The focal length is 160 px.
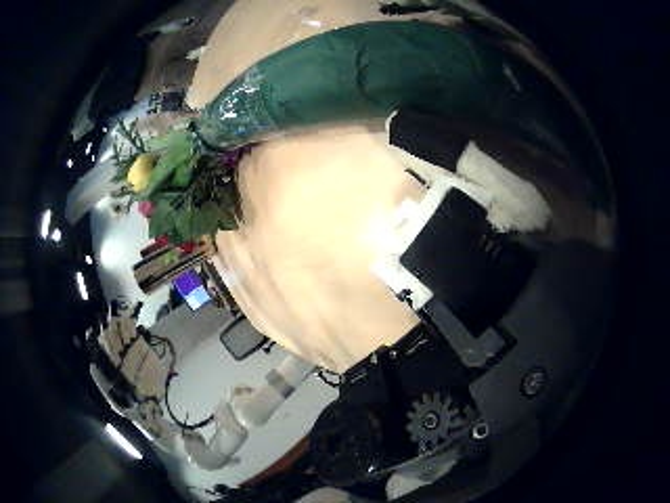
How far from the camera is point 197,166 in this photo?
4.73 inches

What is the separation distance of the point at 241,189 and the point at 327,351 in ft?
0.947

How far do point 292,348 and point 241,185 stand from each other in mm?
446

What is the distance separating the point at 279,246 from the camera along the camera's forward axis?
0.188m

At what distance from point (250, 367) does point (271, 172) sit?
2.308 m

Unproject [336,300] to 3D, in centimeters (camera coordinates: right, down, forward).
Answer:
(0.7, 5.7, 16.6)

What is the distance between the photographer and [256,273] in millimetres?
290

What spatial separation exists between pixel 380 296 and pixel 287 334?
319 millimetres

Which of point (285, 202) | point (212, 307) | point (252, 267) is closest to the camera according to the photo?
point (285, 202)

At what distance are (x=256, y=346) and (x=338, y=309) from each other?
6.214ft

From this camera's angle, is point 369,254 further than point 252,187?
No

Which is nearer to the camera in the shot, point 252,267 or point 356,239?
point 356,239

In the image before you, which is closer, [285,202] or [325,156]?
[325,156]

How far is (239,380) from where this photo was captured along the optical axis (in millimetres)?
1395

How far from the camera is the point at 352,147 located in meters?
0.088

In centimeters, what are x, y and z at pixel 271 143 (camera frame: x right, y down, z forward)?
(-5.3, -9.4, 12.4)

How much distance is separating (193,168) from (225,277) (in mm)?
627

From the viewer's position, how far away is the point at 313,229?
14.1 centimetres

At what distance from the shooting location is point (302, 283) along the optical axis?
7.67 inches

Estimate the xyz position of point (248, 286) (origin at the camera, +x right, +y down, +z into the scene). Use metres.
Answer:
(-0.212, 0.100, 0.384)

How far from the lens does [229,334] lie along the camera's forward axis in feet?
4.922

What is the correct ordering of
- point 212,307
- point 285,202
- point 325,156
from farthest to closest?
point 212,307, point 285,202, point 325,156

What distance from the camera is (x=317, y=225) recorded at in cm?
13.5
